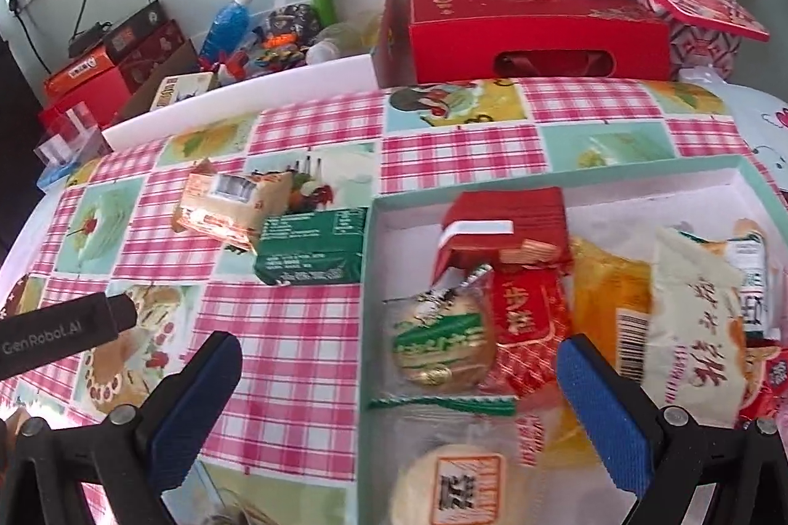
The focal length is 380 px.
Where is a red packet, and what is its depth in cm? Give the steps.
Pixel: (497, 229)
Edge pixels: (440, 236), (566, 228)
Span in pixels = √((566 − 440)² + (236 − 228)²) = 126 px
Real span ≈ 6.8 cm
Distance = focal length × real span / span in pixels = 380 × 6.8 / 126 = 20.5 cm
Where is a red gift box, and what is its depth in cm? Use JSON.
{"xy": [482, 26], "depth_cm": 37.1}
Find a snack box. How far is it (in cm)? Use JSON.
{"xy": [616, 207], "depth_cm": 22.6}
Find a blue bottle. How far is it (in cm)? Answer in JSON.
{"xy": [229, 26], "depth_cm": 53.2}
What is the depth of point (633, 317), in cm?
13.1
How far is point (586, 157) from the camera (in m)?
0.257
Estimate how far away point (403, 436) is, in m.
0.149
